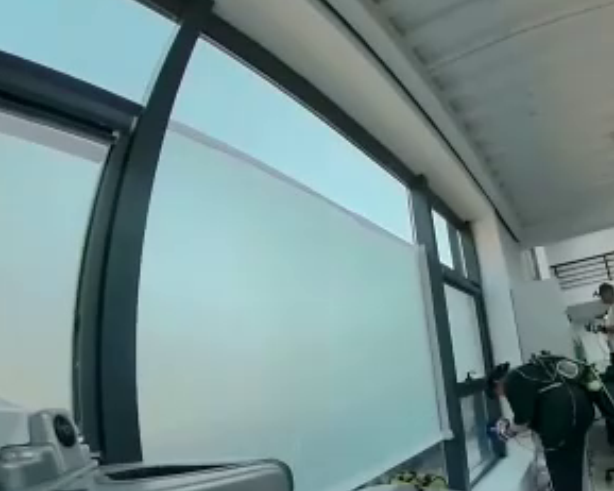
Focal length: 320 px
Is point column 209, row 122 or is point column 585, row 113 the farther one from the camera? -> point column 585, row 113
Give the depth of point column 532, row 137 relative to the camera. A rough figure will do. -> about 2.1 m
Which has the larger depth value, point column 464, row 305 or point column 417, row 98? -> point column 464, row 305
Give me the direct distance from point column 464, row 305 to point column 383, row 364. A rough figure will do. -> about 1.2 m
Give me the depth of point column 383, row 364. A rough figure will do. -> about 1.4 m
Quick one: depth of point column 379, row 132? A rough figure will do. -> about 2.0 m
